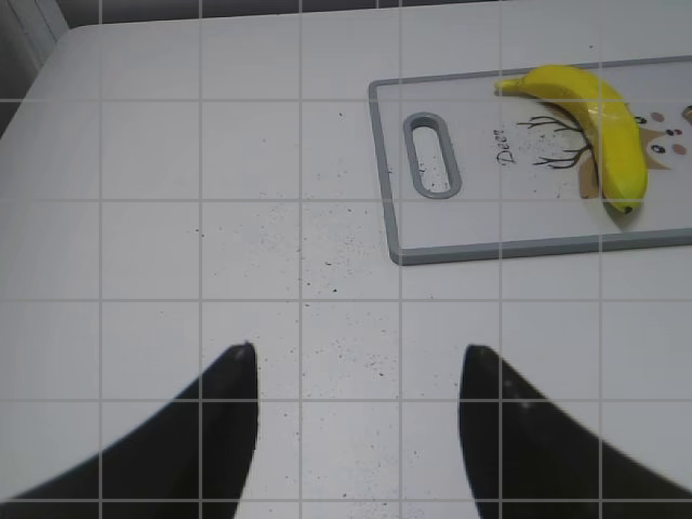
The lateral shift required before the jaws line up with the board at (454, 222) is 8.0 centimetres right.
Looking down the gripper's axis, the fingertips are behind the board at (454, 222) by 30.2 centimetres.
